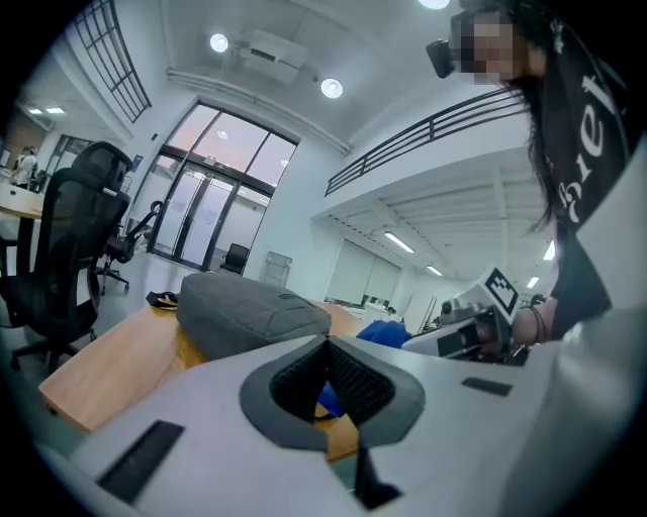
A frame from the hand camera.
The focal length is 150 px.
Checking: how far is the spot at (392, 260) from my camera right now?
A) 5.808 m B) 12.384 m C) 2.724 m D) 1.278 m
A) 5.808 m
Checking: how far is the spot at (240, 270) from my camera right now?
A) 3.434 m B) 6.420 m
A) 3.434 m
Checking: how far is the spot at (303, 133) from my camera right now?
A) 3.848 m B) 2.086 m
A) 3.848 m
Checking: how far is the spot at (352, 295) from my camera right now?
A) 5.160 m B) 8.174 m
A) 5.160 m
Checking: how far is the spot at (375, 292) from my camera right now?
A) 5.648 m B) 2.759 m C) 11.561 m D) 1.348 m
A) 5.648 m
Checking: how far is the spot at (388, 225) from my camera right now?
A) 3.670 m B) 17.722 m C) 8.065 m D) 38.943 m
A) 3.670 m
